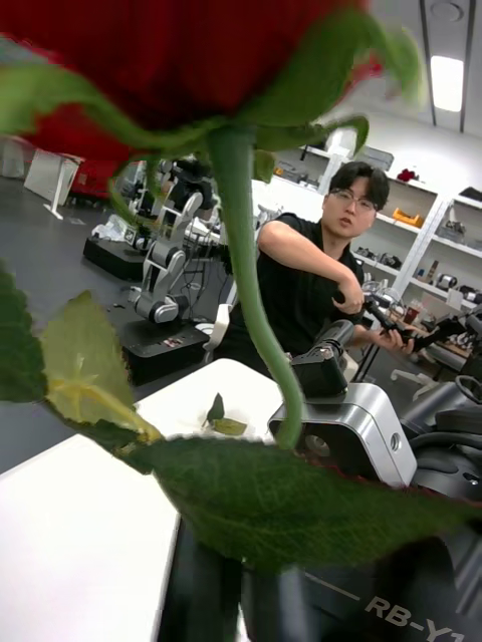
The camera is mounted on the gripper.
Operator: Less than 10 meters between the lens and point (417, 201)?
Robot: yes
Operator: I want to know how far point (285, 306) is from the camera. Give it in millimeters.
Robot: Approximately 1339 millimeters.
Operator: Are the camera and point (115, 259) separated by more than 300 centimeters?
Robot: yes
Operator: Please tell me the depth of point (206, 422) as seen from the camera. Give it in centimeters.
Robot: Point (206, 422) sits about 72.7 centimeters away.
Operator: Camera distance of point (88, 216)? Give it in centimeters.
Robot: Roughly 578.9 centimeters.
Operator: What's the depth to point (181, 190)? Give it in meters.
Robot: Roughly 2.175 meters from the viewpoint.
